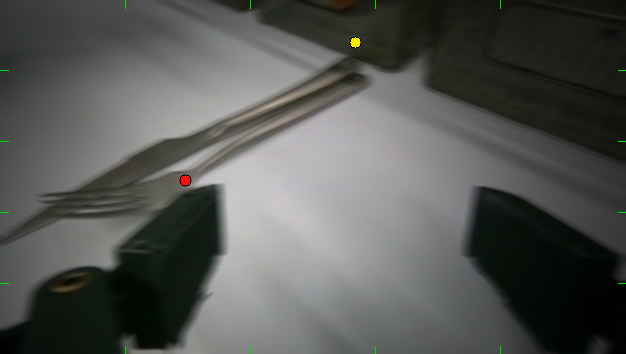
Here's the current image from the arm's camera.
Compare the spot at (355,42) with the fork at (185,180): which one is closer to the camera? The fork at (185,180).
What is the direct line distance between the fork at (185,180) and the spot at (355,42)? Approx. 14.7 cm.
